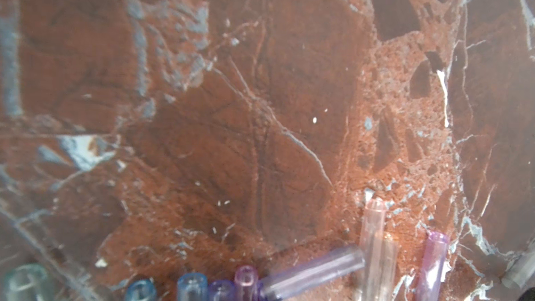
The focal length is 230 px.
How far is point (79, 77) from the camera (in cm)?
6.6
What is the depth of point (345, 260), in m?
0.105
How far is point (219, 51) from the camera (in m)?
0.078
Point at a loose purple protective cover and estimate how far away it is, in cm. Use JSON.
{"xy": [313, 272], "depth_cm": 10.0}
